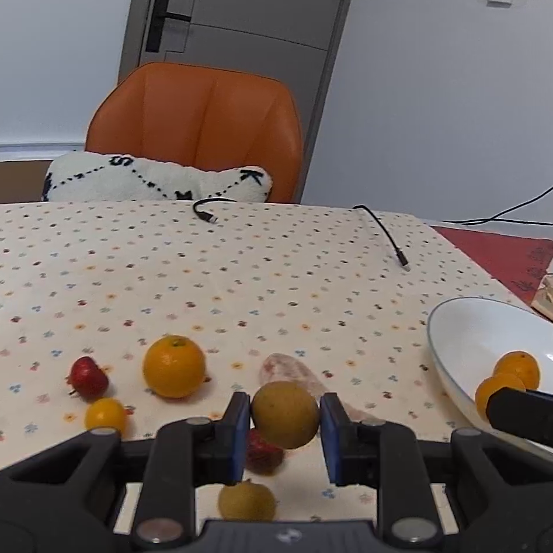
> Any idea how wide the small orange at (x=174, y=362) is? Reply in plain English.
Probably around 0.038 metres.
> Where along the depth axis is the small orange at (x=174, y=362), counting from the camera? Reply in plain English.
I'd say 0.247 metres.
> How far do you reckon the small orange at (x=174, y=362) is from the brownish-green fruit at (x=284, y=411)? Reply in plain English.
About 0.120 metres, straight-line.
